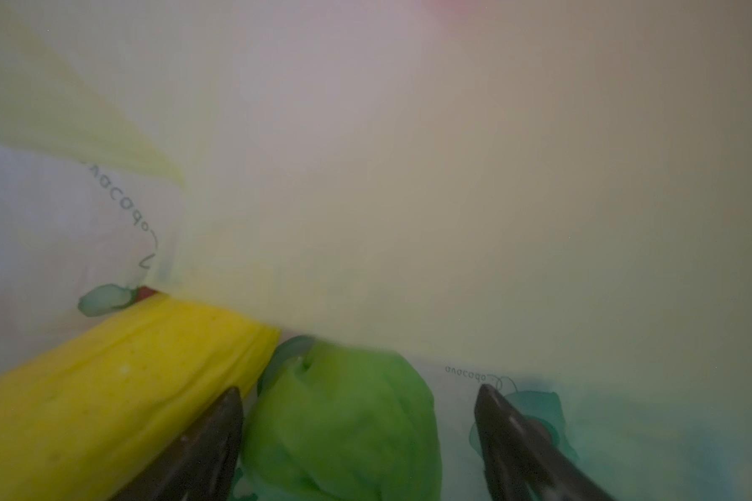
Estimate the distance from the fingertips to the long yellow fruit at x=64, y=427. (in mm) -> About 77 millimeters.
